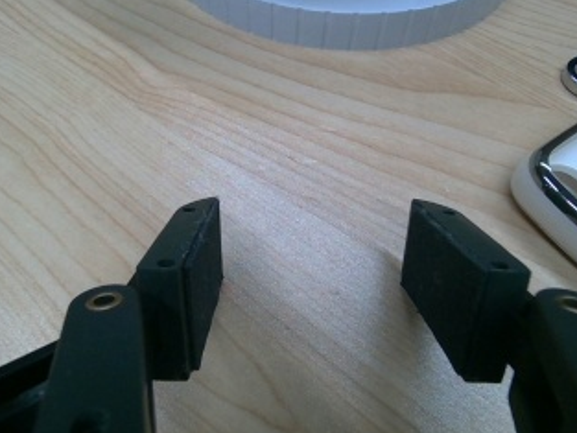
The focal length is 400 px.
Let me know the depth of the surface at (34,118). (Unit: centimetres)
13.4 cm.
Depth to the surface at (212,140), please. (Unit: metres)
0.131 m.
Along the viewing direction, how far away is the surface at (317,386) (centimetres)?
9.5 cm.
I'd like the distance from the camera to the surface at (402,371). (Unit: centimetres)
9.7 cm.
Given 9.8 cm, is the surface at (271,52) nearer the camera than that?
No.
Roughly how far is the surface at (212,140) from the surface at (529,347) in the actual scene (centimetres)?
10.3 cm.
